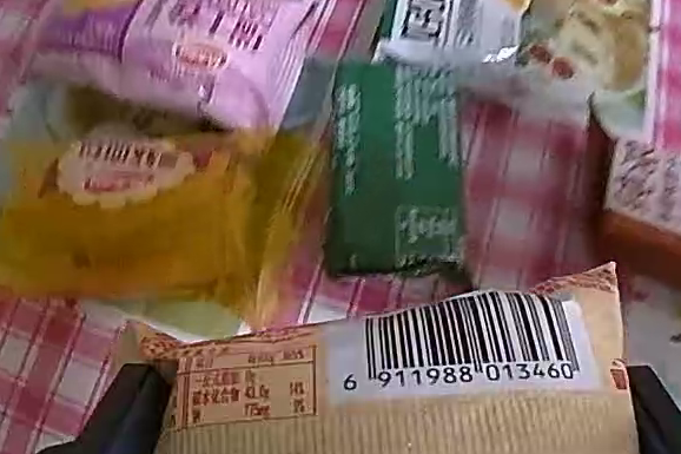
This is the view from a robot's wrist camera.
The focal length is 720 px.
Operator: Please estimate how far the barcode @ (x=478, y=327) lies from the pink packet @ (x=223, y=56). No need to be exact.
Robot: 16 cm
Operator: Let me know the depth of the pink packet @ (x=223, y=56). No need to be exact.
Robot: 24 cm
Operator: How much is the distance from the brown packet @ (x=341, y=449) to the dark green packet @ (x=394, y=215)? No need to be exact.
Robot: 14 cm
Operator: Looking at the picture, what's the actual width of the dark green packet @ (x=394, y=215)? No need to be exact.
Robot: 4 cm
